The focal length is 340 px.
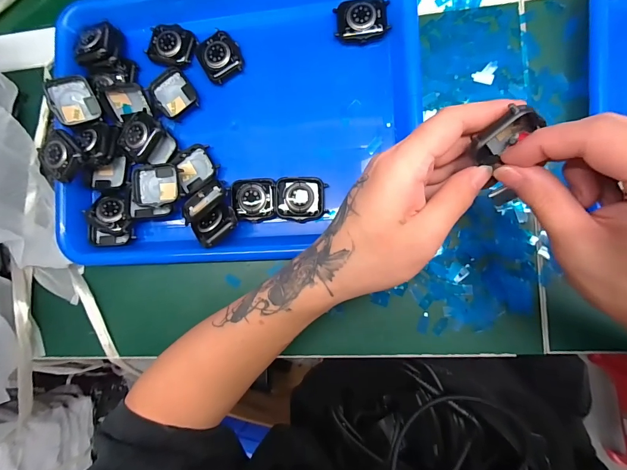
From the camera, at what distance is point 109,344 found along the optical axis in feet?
1.071

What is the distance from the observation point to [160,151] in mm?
320

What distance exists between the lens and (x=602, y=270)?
0.163 m

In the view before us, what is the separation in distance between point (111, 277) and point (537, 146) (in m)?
0.375

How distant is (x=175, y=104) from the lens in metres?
0.322

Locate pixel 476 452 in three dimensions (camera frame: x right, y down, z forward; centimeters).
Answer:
(14.9, 19.9, 30.9)

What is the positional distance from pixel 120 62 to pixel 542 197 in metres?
0.369

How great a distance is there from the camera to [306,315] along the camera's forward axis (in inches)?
8.57

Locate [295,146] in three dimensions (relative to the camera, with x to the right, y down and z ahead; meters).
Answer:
(-0.017, -0.082, 0.313)

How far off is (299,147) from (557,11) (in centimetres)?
24.7

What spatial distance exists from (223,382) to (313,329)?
3.23 inches

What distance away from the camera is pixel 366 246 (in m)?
0.189

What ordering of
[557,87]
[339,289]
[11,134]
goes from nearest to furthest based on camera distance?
[339,289], [557,87], [11,134]

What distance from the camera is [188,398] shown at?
25.3 centimetres

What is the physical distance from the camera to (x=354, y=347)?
297 mm

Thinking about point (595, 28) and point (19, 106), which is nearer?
point (595, 28)

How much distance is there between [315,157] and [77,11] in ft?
0.872

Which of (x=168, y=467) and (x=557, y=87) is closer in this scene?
(x=168, y=467)

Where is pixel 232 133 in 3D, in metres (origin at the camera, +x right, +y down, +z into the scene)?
(-0.076, -0.095, 0.317)

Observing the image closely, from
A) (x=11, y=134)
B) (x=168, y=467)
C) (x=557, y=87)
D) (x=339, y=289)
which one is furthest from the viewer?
(x=11, y=134)

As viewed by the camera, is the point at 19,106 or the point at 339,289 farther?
the point at 19,106

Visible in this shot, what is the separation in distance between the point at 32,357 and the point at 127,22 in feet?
1.136

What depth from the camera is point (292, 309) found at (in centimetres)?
21.3
